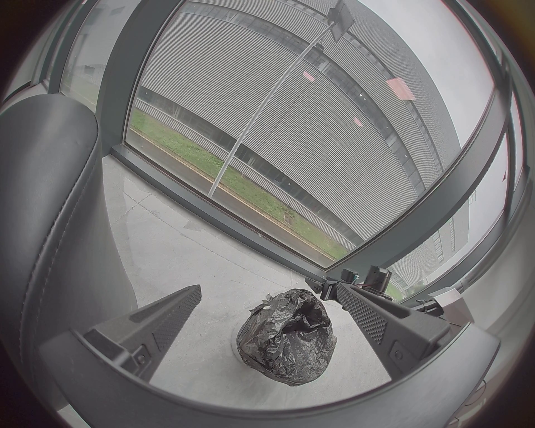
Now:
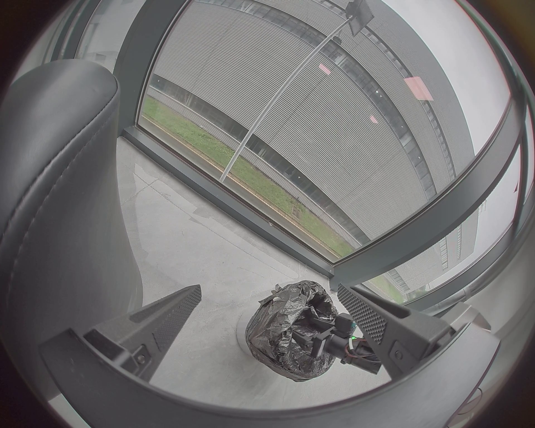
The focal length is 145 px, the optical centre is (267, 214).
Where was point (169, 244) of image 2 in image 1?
[163, 259]
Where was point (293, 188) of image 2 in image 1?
[283, 195]
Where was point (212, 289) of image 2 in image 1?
[205, 303]
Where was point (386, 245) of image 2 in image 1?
[380, 244]
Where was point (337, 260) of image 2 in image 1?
[330, 264]
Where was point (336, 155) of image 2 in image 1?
[324, 160]
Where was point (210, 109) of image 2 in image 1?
[197, 121]
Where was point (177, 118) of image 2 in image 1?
[164, 130]
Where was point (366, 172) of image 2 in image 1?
[355, 174]
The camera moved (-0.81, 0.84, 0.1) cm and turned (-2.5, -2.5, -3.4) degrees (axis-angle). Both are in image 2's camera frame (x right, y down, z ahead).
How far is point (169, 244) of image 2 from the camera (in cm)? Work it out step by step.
Same point in image 1: (163, 259)
Lens distortion: too large to triangulate
Estimated depth ≈ 41.1 cm
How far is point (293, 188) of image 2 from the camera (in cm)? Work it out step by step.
Same point in image 1: (283, 195)
Lens distortion: small
With the camera's turn undone = (283, 195) rotated by (2.5, 2.5, 3.4) degrees = (291, 190)
Disparity in x = 291 - 293 = -2 px, too small to triangulate
Estimated depth ≈ 58.6 cm
